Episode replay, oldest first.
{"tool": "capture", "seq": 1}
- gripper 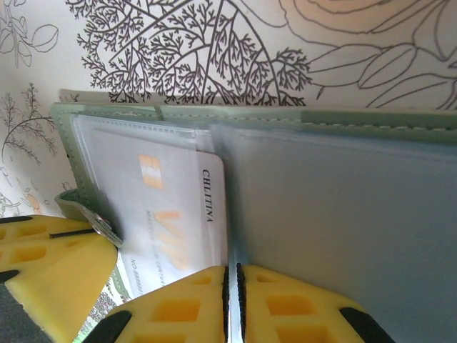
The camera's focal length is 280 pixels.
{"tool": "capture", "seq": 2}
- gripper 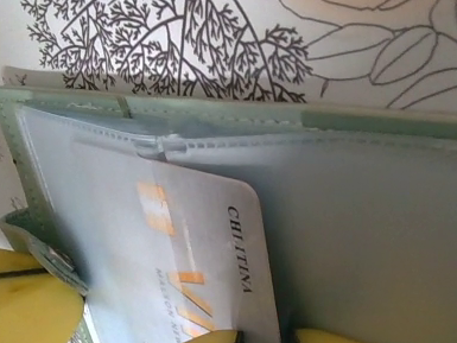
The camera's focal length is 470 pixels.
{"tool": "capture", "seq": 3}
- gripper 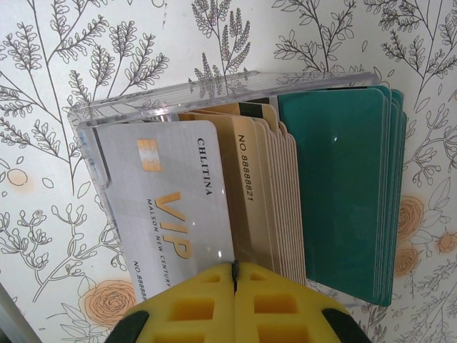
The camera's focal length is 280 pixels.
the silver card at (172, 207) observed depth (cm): 10
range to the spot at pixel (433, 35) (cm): 15
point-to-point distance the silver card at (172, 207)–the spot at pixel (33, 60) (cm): 9
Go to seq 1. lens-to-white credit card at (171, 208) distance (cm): 10
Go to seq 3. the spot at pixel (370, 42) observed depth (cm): 15
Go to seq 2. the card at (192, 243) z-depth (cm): 9
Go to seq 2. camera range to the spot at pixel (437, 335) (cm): 7
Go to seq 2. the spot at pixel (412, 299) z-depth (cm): 7
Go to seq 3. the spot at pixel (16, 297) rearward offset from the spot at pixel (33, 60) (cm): 4
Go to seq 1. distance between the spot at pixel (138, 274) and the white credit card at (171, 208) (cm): 5
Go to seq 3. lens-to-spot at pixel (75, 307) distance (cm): 17
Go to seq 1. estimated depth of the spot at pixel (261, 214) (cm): 8
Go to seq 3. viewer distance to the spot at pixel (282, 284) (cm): 7
